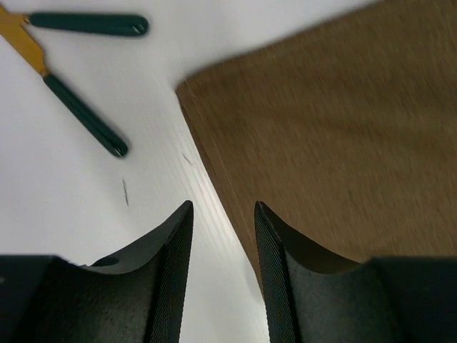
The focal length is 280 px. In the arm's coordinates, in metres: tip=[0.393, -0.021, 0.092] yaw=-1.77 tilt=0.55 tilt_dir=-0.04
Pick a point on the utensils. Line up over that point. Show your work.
Utensils: pixel (82, 118)
Going straight down, the gripper lands at: (233, 162)
Error right in the image ≈ -0.117 m
Error up in the image ≈ 0.035 m
Image right, in the arm's axes = (cos(yaw), sin(yaw)) = (cos(-1.77), sin(-1.77)) = (-0.198, -0.980)
Image up, in the arm's axes = (-sin(yaw), cos(yaw)) = (0.980, -0.198)
Move = error right * image right + error up * image up = -0.117 * (-0.198, -0.980) + 0.035 * (0.980, -0.198) = (0.057, 0.108) m
Target = tip + move = (0.393, -0.021) + (0.057, 0.108) = (0.450, 0.087) m
Distance to move = sqrt(0.057^2 + 0.108^2) = 0.122 m
Lined up before moving (within 0.02 m)? 0.122 >= 0.02, so no
